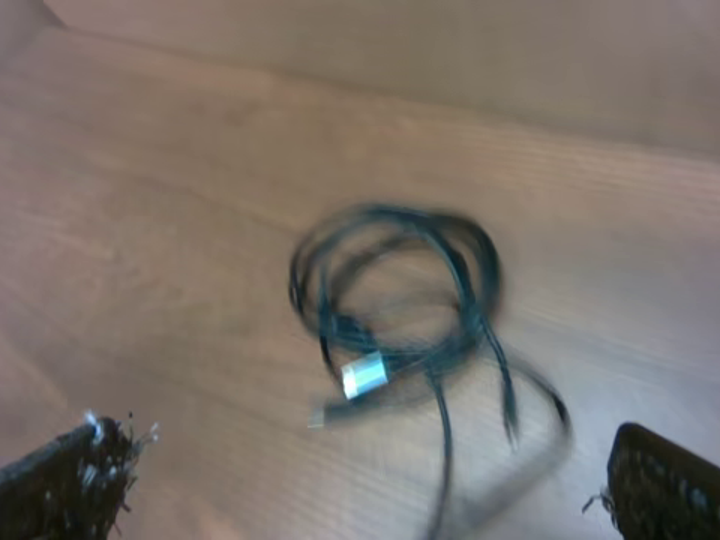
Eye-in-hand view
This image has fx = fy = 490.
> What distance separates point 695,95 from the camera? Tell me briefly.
The camera is 12.5 inches from point 695,95.
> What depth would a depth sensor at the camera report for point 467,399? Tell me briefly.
The camera is 12.4 inches from point 467,399.
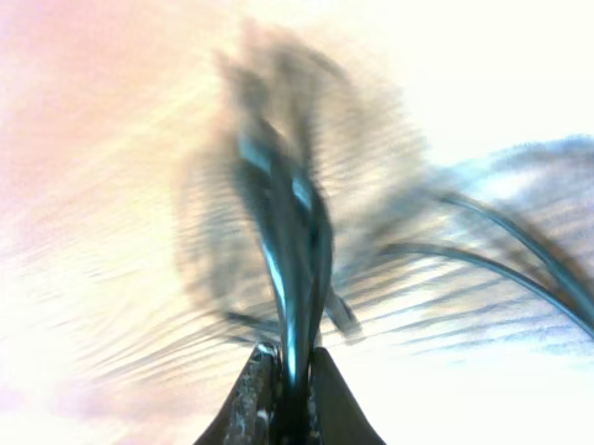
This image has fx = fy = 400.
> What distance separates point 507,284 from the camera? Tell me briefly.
The camera is 7.1 inches from point 507,284.
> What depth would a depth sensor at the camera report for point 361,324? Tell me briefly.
The camera is 8.8 inches from point 361,324.
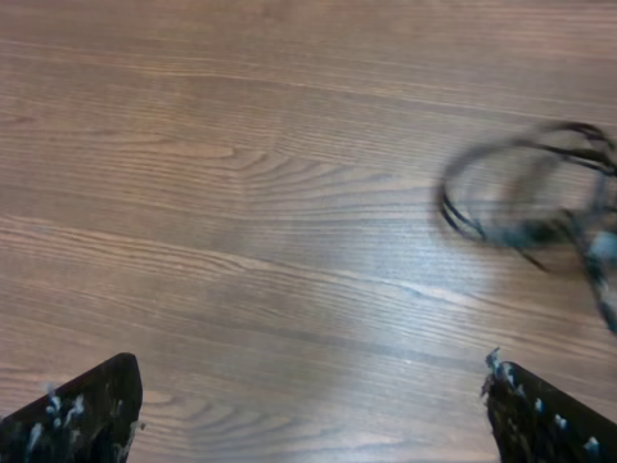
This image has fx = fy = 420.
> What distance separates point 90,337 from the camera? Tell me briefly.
The camera is 18.6 inches from point 90,337.
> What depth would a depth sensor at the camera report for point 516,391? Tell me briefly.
The camera is 3.3 inches from point 516,391.
